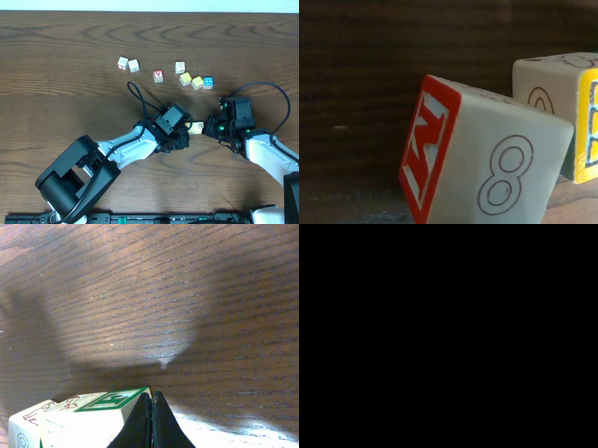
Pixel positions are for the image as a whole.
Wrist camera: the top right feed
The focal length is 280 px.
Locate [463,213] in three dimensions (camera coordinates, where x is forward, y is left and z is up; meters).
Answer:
(0.057, -0.003, -0.021)

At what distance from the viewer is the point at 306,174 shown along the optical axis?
0.076 m

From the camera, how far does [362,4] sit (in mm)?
70

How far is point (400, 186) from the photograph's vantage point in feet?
0.277

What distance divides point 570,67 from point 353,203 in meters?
0.069

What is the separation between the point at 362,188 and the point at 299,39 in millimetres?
41

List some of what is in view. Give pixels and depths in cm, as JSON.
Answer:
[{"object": "tilted red-faced wooden cube", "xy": [472, 168], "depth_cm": 5.5}, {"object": "cream orange-ringed cube", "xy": [546, 96], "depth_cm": 7.0}]

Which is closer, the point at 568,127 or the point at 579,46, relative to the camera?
the point at 568,127

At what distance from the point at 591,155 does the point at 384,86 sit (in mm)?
57

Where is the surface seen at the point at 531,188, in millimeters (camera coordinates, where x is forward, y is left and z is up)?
(60, -19, -17)

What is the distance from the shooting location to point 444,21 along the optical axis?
77 millimetres

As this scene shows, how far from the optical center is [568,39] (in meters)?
0.090

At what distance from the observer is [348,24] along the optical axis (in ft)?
0.231

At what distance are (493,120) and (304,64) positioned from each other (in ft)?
0.152

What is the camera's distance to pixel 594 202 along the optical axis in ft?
0.381

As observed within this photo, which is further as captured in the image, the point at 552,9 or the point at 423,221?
the point at 552,9

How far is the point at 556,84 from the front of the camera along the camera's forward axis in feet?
0.218

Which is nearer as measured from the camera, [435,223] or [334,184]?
[435,223]
